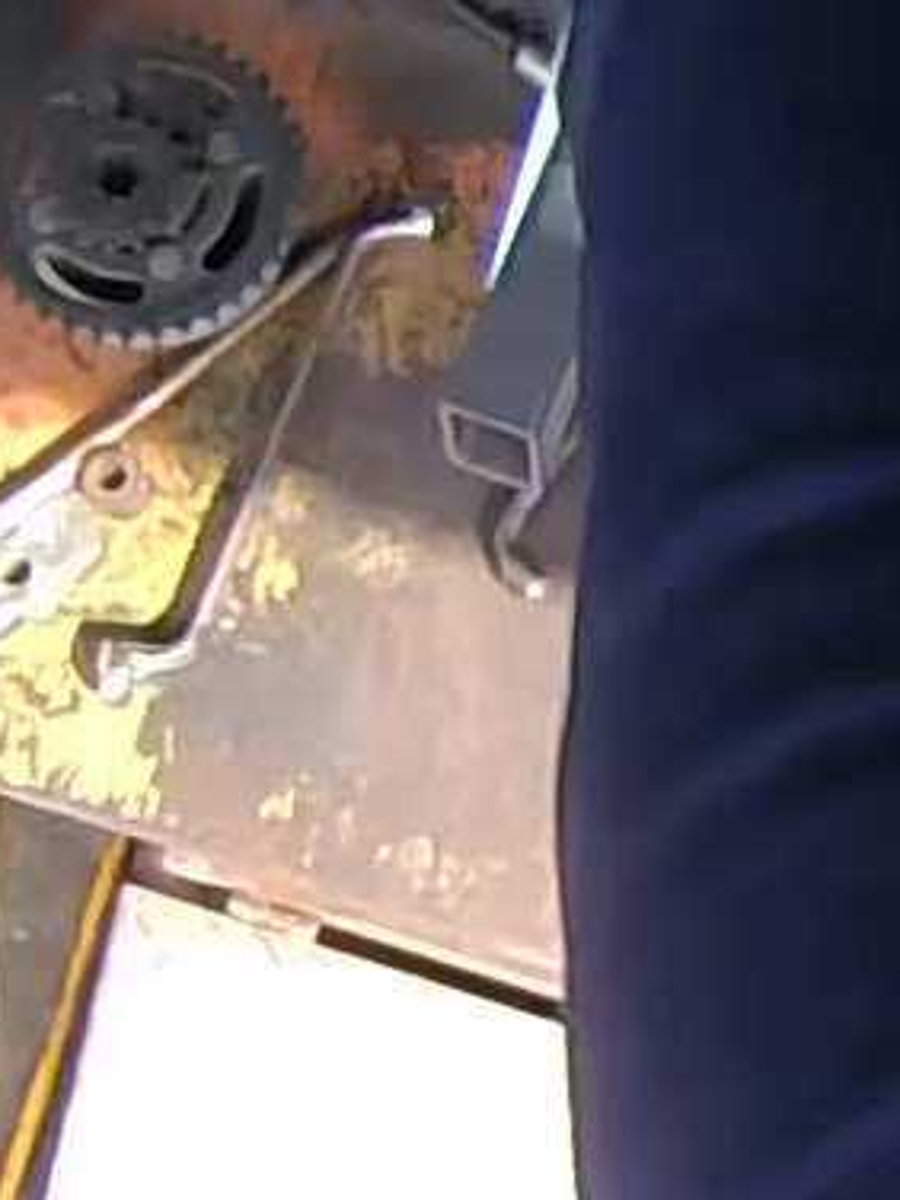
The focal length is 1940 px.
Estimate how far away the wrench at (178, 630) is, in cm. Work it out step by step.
Opposite edges: (434, 213), (101, 697)
Actual span across the line of sight ≈ 25.3 cm
Apparent span = √((434 - 101)² + (697 - 213)²) = 587 px
Distance = focal length · actual span / apparent span = 1940 · 25.3 / 587 = 83.6 cm
